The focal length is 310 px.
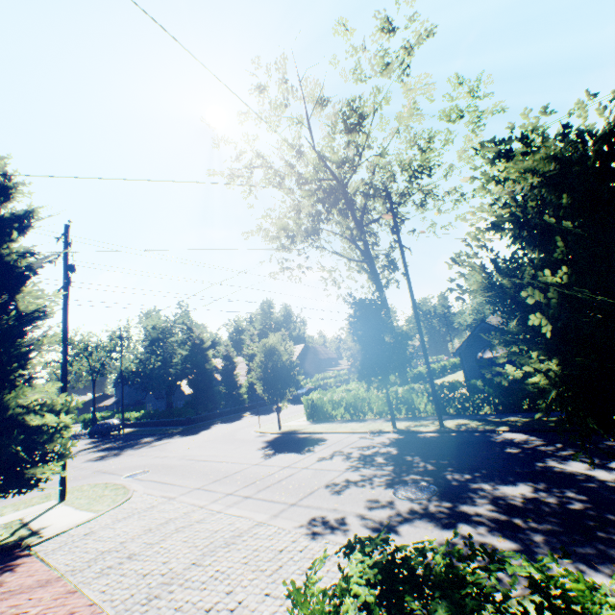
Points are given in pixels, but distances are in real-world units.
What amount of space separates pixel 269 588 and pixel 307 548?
1.24 meters

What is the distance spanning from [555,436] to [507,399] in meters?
4.24

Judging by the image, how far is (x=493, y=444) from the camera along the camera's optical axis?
10898mm

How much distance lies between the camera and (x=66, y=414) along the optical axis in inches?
409

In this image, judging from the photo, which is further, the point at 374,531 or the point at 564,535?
the point at 374,531

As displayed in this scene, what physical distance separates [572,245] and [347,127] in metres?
18.2

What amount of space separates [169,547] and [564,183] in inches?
388

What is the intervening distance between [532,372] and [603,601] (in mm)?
3172

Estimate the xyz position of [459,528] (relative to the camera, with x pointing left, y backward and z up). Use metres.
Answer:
(-2.98, -6.01, -4.33)

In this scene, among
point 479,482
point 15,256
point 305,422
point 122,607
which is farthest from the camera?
point 305,422

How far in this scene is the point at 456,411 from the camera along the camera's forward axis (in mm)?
16344

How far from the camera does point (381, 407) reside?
18.8m

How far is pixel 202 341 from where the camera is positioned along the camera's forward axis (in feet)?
121

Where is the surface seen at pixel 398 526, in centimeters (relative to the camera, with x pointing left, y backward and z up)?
(-191, -646, -460)

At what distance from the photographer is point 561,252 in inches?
146

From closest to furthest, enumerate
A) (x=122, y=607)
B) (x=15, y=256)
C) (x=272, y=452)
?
1. (x=122, y=607)
2. (x=15, y=256)
3. (x=272, y=452)

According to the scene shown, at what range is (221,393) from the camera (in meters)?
36.0

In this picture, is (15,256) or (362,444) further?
(362,444)

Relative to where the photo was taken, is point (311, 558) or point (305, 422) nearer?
point (311, 558)

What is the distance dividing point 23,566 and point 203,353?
29.9 meters

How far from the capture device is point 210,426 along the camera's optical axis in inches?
1145

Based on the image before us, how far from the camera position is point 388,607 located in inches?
99.1

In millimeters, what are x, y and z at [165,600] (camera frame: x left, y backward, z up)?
(2424, -5258, -5003)
